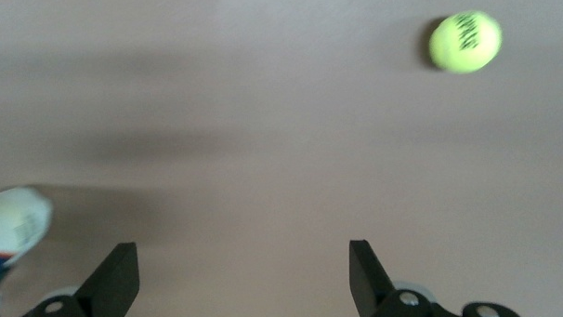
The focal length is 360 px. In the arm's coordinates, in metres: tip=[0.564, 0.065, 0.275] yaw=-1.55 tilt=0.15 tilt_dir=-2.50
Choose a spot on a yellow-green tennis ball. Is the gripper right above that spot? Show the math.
Yellow-green tennis ball: pixel (464, 43)
Where the gripper would land: (236, 112)
Error right in the image: about 0.245 m
Error up in the image: about 0.082 m
Image right, in the arm's axes = (cos(yaw), sin(yaw)) = (cos(-1.55), sin(-1.55)) = (0.021, -1.000)
Image up, in the arm's axes = (-sin(yaw), cos(yaw)) = (1.000, 0.021)
Move = error right * image right + error up * image up = 0.245 * (0.021, -1.000) + 0.082 * (1.000, 0.021) = (0.087, -0.243) m
New position = tip + move = (0.564, 0.065) + (0.087, -0.243) = (0.651, -0.178) m
Distance to move = sqrt(0.087^2 + (-0.243)^2) = 0.258 m
Lined up (within 0.02 m)? 0.258 >= 0.02, so no
